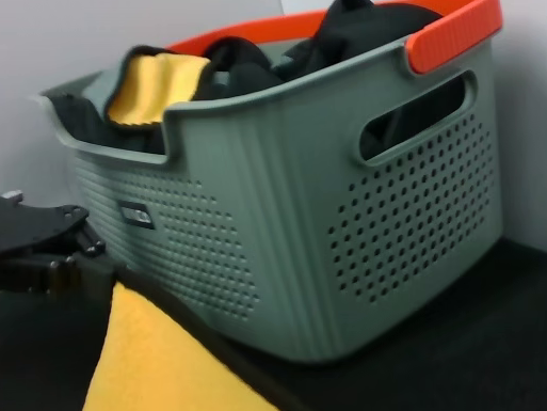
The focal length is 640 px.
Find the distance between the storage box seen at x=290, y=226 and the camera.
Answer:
The camera is 39.8 centimetres from the storage box seen at x=290, y=226.
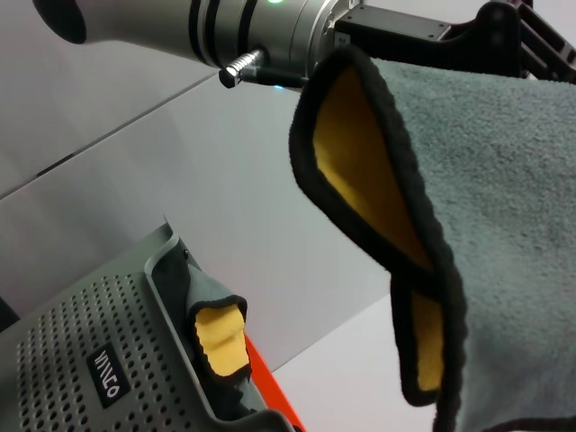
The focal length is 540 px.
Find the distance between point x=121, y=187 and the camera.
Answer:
The camera is 61.5 centimetres from point x=121, y=187.
